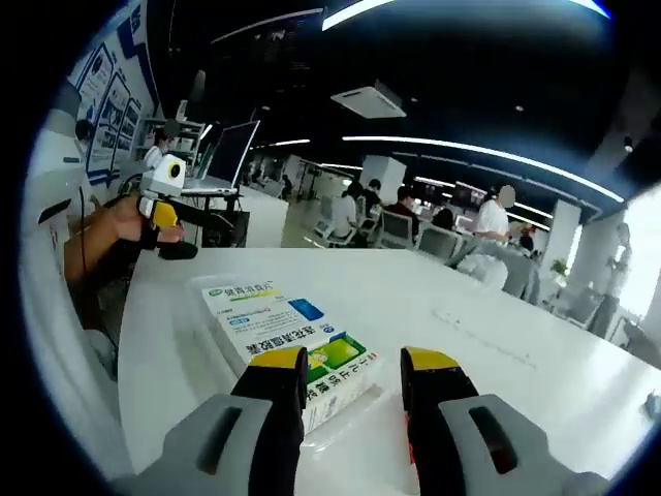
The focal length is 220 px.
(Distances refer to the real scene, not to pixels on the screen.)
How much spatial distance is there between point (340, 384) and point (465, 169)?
5652mm

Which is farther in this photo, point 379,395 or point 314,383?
point 379,395

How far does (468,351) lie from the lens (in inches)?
13.55

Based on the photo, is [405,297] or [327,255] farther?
[327,255]

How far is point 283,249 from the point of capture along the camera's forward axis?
0.661m

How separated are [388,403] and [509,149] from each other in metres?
4.609

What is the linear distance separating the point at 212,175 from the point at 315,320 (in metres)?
0.844

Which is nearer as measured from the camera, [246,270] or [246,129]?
[246,270]

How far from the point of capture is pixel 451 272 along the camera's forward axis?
38.05 inches

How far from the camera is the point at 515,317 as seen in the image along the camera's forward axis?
56.2cm

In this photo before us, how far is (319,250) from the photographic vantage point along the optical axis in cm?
75.5

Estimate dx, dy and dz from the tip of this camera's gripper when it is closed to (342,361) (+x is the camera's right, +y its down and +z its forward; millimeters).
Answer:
(-20, 51, 67)

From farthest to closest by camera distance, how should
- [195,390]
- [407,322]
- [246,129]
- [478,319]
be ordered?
[246,129] > [478,319] > [407,322] > [195,390]

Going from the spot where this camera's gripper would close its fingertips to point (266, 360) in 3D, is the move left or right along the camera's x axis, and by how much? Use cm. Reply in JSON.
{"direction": "left", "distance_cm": 5.0}

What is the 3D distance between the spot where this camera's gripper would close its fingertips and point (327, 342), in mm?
104

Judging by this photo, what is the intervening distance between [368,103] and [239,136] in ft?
10.598

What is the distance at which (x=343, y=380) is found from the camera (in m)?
0.170

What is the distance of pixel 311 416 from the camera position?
0.454ft

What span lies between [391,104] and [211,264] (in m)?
3.589

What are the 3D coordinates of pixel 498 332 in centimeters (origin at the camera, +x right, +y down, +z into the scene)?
(37.4, 20.5, 44.1)

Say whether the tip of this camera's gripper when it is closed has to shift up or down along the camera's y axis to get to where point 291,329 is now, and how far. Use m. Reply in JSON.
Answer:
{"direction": "down", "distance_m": 0.026}

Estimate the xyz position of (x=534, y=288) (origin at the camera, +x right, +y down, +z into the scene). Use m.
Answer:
(1.061, 0.215, 0.933)

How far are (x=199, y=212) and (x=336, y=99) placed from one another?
12.440ft

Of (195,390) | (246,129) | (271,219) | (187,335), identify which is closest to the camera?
(195,390)

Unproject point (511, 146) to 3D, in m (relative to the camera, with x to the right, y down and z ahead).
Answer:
(2.945, -1.947, 2.889)

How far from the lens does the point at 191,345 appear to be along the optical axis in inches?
7.91

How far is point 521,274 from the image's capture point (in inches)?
39.58
